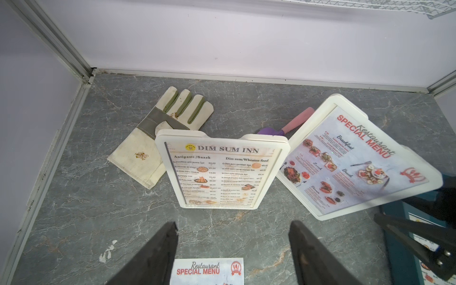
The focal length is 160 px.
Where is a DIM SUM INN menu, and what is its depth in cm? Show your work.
Pixel: (219, 170)
Edge pixels: (166, 167), (275, 173)
Span in pixels = sqrt((275 - 166)^2 + (173 - 167)^2) = 109 px
True span ≈ 16.4 cm
Depth = focal length * true span / span in pixels = 160 * 16.4 / 109 = 24.1 cm
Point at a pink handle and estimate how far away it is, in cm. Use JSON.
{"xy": [301, 116], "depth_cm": 44.1}
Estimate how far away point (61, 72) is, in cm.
42.8
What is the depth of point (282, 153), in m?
0.212
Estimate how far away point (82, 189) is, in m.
0.350
